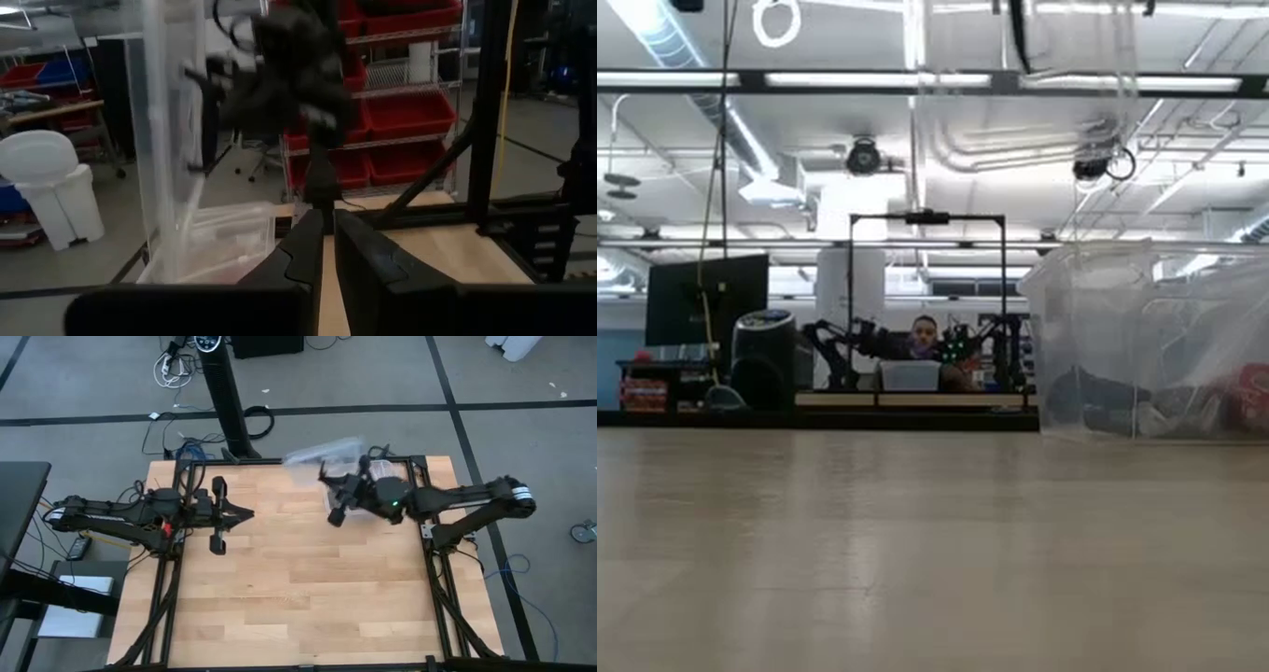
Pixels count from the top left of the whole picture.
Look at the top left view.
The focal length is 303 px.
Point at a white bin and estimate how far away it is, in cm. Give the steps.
Position in the image: (50, 190)
Edges: (19, 132), (94, 240)
Apparent span = sqrt((94 - 19)^2 + (240 - 132)^2) = 131 px
Actual span: about 94.9 cm
Distance = focal length * actual span / apparent span = 303 * 94.9 / 131 = 219.5 cm
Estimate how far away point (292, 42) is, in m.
0.31
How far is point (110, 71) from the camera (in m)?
3.85
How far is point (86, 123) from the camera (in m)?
3.68
